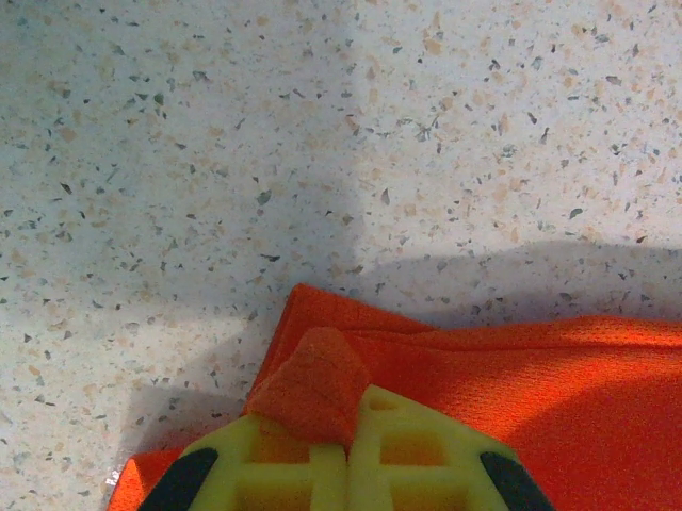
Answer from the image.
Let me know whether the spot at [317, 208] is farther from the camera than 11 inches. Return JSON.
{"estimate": false}
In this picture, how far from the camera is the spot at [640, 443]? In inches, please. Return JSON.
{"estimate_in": 5}
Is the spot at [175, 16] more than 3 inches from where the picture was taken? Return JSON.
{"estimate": true}
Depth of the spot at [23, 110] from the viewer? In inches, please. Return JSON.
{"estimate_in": 4}
